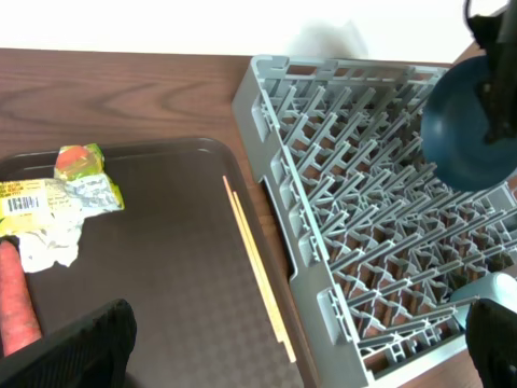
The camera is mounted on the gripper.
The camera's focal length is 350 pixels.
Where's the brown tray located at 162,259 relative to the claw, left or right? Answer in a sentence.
Horizontally, the brown tray located at 162,259 is offset from the gripper to the left.
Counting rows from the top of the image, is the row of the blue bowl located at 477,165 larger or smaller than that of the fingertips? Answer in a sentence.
The row number is smaller for the blue bowl located at 477,165.
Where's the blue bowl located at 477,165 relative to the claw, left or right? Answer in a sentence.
Horizontally, the blue bowl located at 477,165 is offset from the gripper to the right.
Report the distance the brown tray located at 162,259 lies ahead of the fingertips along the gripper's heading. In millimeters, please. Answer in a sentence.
For the fingertips to be even with the brown tray located at 162,259, the arm must advance 277 mm.
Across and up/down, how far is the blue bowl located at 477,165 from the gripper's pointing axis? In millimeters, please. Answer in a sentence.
The sideways and vertical offset from the gripper's axis to the blue bowl located at 477,165 is 220 mm to the right and 88 mm down.
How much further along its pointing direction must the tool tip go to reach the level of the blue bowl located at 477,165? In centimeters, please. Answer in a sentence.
Along the tool axis, the blue bowl located at 477,165 sits beyond the tool tip by 33.9 cm.
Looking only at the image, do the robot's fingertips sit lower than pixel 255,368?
No.
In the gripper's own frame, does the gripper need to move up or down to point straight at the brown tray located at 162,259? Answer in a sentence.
In the tool frame, the vertical direction toward the brown tray located at 162,259 is down.
